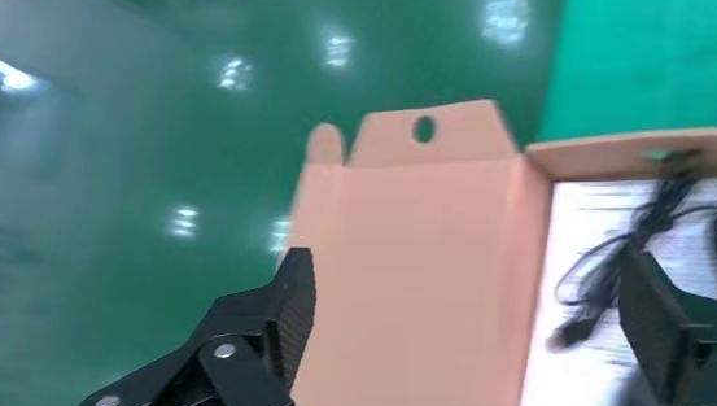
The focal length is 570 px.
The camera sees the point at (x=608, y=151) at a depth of 38 cm.
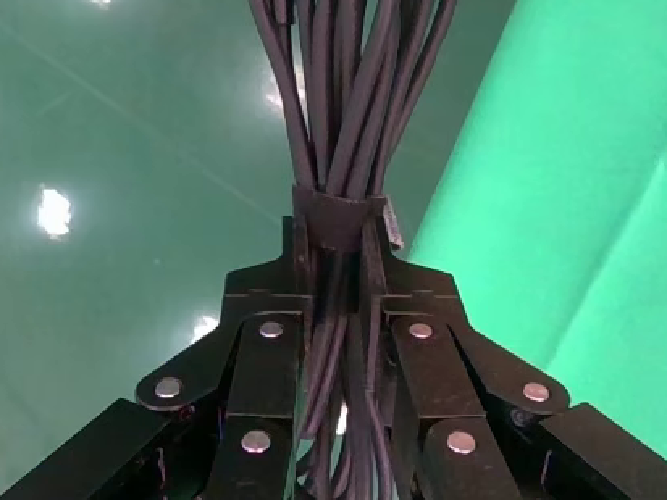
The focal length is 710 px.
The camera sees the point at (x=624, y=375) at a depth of 42 cm.
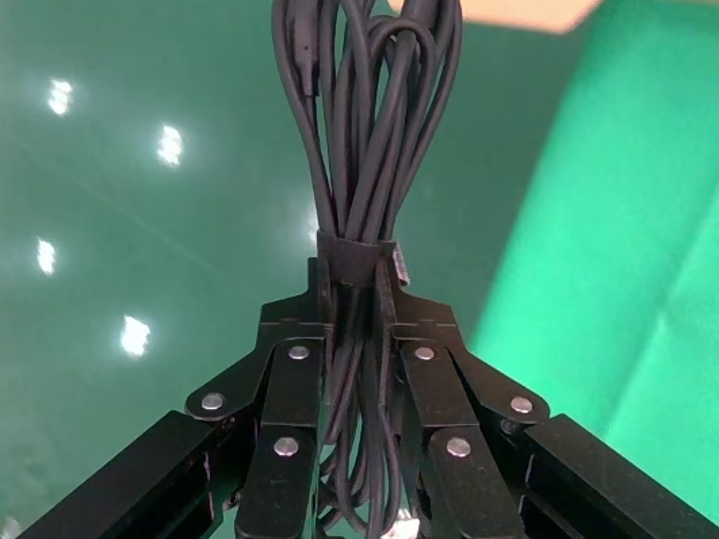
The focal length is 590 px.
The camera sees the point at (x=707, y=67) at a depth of 36 cm.
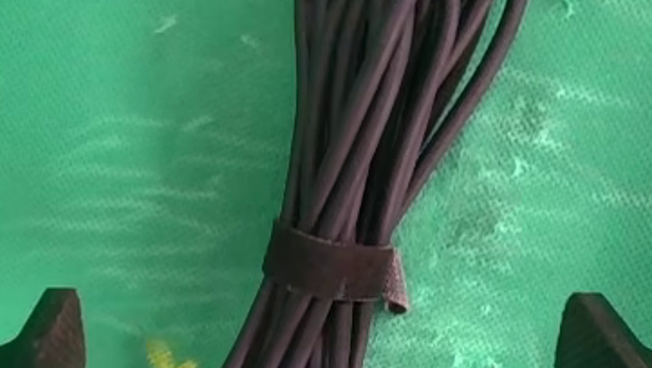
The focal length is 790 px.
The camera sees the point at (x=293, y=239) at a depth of 15 cm.
